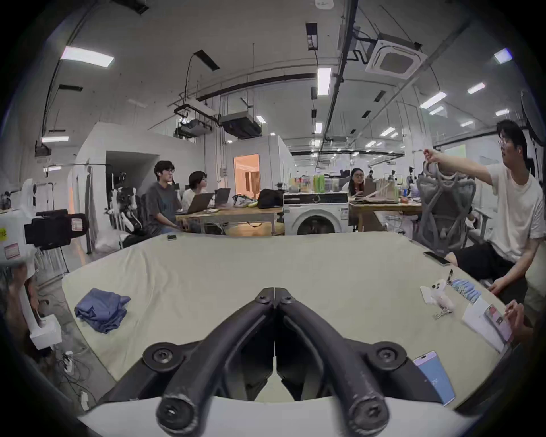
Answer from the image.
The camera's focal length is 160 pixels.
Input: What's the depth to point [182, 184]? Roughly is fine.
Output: 516 centimeters
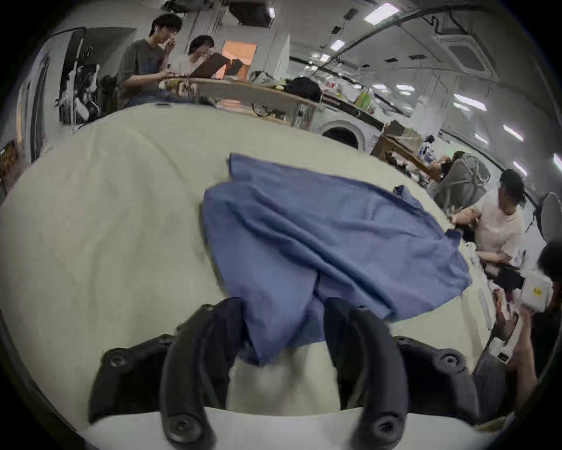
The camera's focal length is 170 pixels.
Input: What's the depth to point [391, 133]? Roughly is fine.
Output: 131 centimeters
